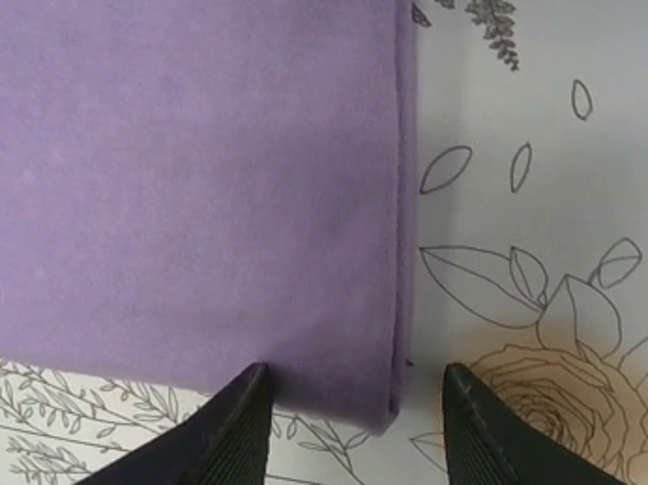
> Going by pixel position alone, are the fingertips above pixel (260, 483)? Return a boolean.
true
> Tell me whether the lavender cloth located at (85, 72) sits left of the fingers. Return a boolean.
true
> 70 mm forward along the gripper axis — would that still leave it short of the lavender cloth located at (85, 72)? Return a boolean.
false
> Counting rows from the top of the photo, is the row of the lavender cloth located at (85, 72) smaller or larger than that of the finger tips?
smaller
